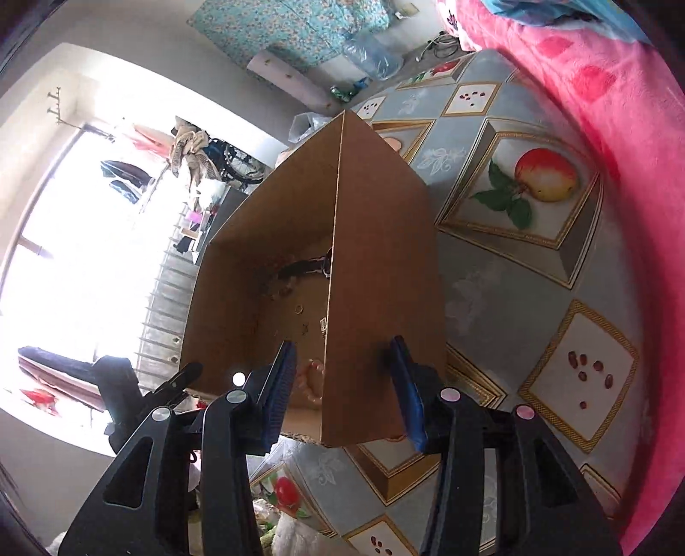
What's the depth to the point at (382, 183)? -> 17.1 cm.
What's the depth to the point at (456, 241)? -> 20.6 cm.
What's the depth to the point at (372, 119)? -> 37.5 cm.
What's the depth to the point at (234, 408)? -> 7.1 cm.
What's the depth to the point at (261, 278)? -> 40.1 cm.
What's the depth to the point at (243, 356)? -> 34.8 cm.
